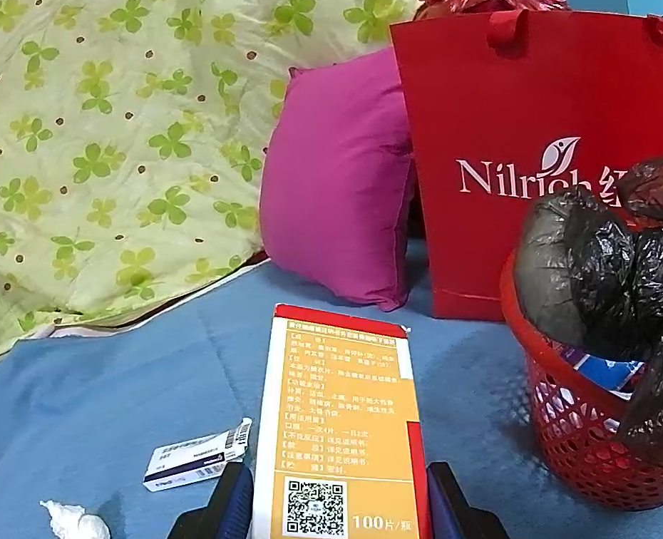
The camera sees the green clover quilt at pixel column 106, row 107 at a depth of 91 cm.
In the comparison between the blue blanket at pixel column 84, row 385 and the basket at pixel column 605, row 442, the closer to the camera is the basket.
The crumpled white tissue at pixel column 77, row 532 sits 29 cm from the camera.
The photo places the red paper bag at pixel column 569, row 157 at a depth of 32 cm.
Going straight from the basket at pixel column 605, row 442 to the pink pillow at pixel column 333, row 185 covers 43 cm.
